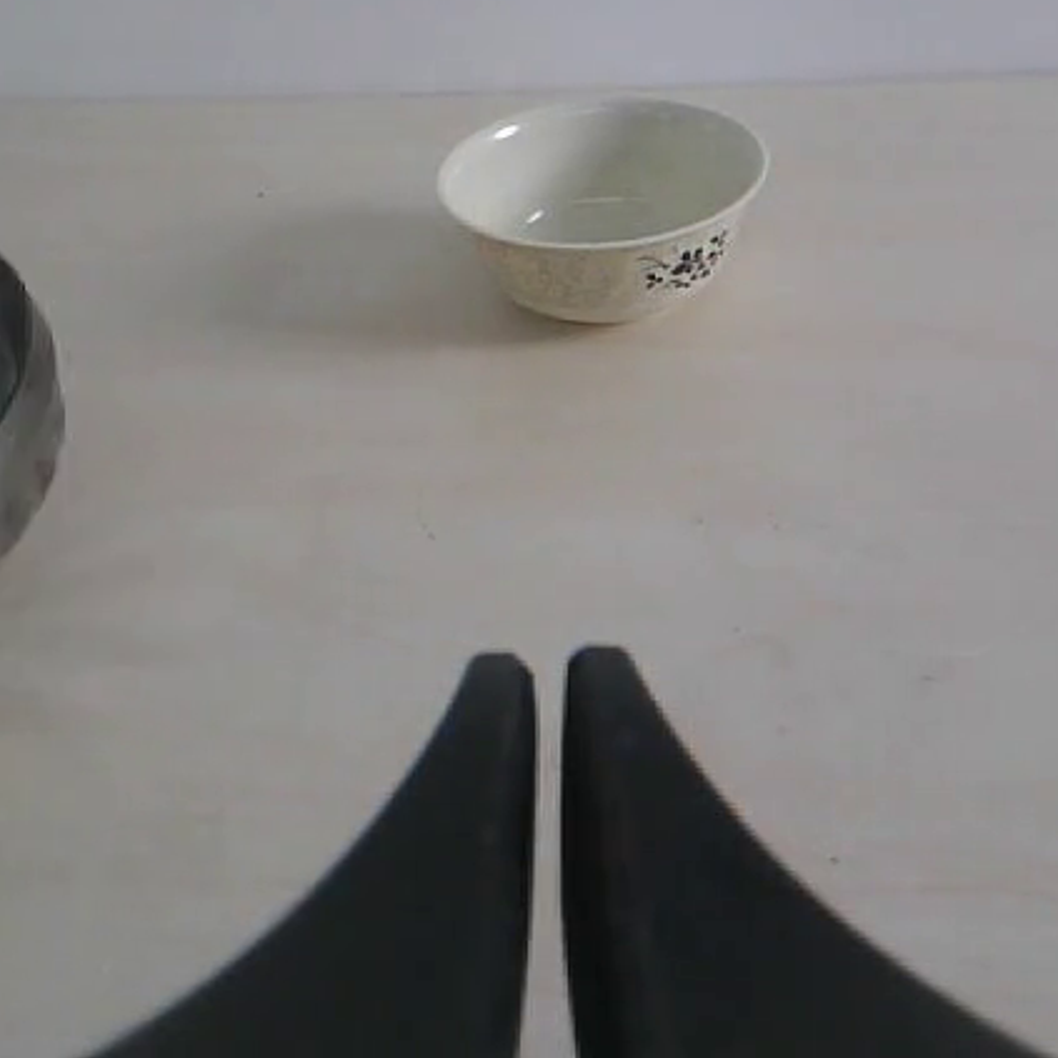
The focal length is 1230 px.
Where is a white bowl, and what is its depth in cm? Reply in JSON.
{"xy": [601, 208], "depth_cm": 52.4}
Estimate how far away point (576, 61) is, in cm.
66.5
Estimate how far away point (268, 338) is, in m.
0.50
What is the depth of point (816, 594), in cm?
35.9
